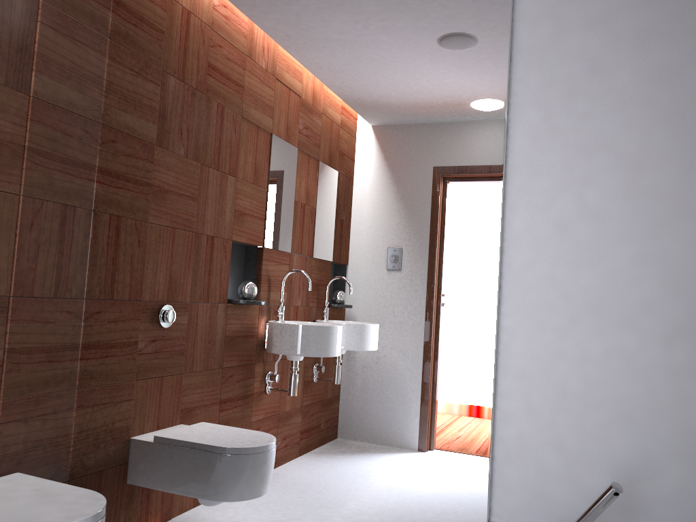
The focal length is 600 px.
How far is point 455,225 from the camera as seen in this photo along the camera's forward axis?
5.48 feet

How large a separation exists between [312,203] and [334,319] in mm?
361

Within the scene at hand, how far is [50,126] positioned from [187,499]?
1292 millimetres

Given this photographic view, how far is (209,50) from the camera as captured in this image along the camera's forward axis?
2034mm

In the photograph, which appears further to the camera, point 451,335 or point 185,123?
point 185,123

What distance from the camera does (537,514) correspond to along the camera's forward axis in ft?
5.09

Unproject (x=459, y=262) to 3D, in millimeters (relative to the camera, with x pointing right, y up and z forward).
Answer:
(306, -3, 1659)

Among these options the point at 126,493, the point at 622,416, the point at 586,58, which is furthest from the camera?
the point at 126,493

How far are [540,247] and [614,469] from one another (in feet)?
1.91

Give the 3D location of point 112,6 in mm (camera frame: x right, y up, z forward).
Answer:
(-865, 935, 2215)

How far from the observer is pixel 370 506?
1.69 meters

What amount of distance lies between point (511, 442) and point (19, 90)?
179cm

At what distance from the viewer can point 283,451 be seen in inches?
71.1

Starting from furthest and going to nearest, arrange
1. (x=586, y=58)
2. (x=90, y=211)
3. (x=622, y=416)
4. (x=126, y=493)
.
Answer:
(x=90, y=211)
(x=126, y=493)
(x=586, y=58)
(x=622, y=416)

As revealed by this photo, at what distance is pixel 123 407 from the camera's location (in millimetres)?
2039

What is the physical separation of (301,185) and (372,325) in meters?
0.49

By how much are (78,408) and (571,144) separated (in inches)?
71.6

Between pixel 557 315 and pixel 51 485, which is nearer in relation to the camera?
pixel 557 315

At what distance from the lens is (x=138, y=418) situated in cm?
201

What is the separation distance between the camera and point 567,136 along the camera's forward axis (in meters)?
1.60

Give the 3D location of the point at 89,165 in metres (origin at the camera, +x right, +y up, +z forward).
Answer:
(-0.92, 0.34, 2.14)

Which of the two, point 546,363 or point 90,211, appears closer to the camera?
point 546,363

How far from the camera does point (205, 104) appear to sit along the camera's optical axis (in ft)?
6.63
